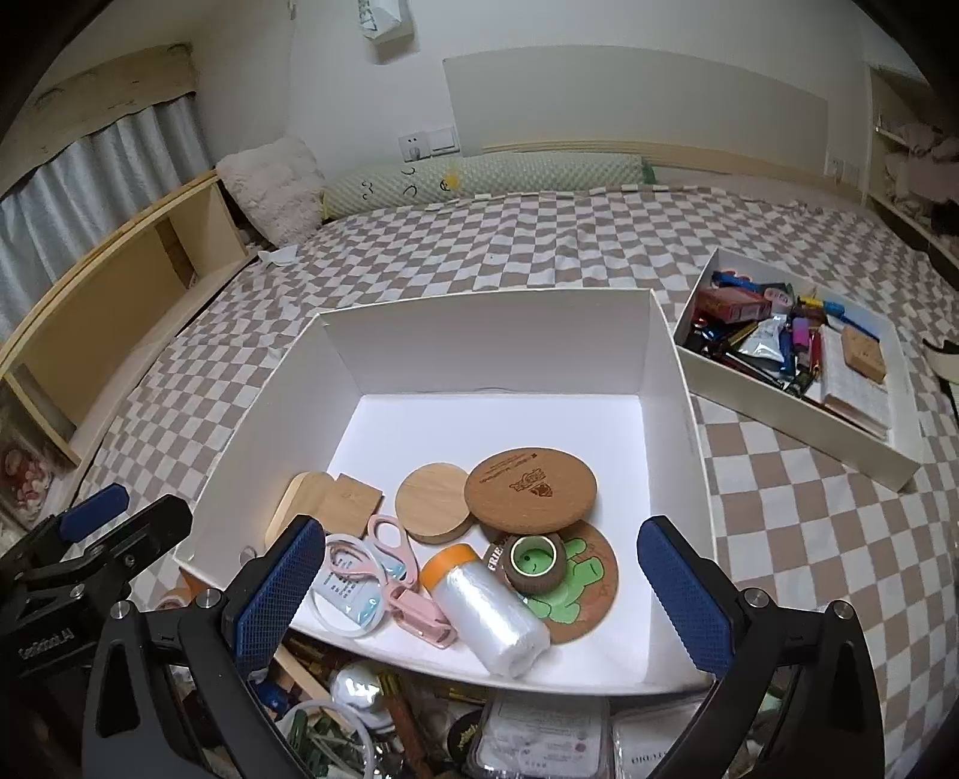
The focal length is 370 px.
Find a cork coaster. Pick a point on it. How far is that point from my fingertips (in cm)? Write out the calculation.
Where the fingertips would meet: pixel (485, 514), depth ≈ 12.9 cm
Cork coaster: pixel (531, 483), depth ≈ 26.5 cm
Ahead = object depth - fingertip depth = 26.5 - 12.9 = 13.6 cm
Right of the fingertips ≈ 3.4 cm
Down from the fingertips ≈ 1.5 cm
Total distance = √(ahead² + right² + down²) = √(13.6² + 3.4² + 1.5²) = 14.1 cm
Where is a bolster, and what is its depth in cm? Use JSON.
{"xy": [480, 174], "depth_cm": 79.0}
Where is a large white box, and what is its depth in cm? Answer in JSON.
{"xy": [666, 360], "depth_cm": 22.2}
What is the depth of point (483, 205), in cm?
75.2
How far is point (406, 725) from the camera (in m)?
0.148
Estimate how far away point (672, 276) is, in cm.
45.4
